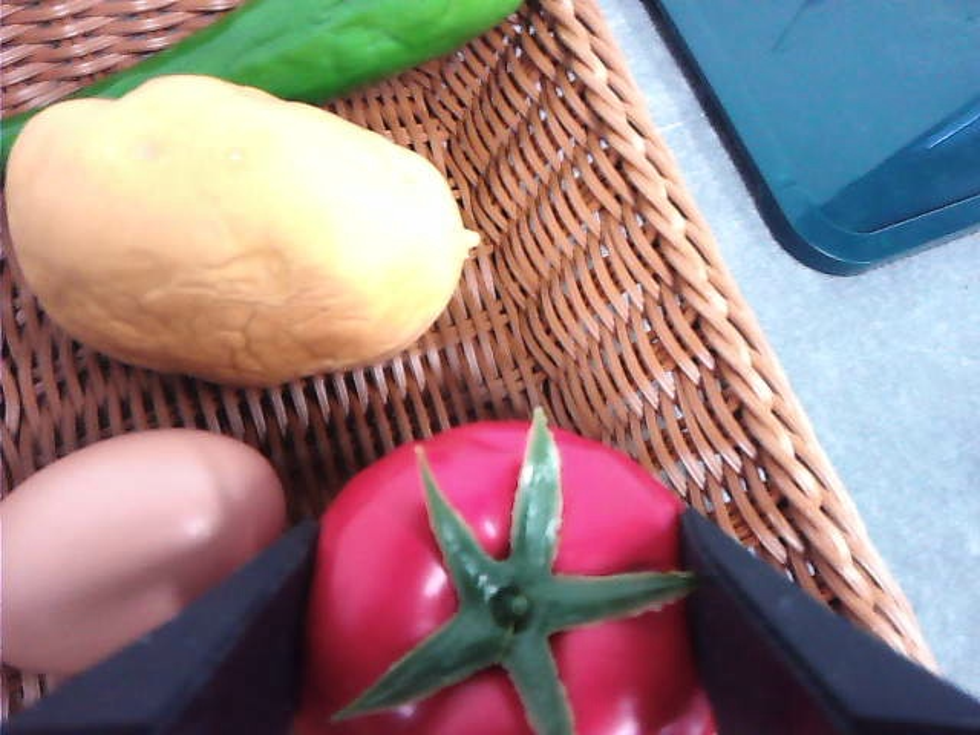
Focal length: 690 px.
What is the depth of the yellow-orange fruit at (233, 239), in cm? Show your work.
True span: about 6.3 cm
Opposite edges: (197, 376), (271, 96)
Span in pixels = sqrt((271 - 197)^2 + (376 - 96)^2) = 290 px
Distance from the camera = focal length * true span / span in pixels = 690 * 6.3 / 290 = 15.0 cm
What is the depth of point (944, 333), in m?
0.24
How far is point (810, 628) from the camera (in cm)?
8.2
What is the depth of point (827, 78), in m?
0.26
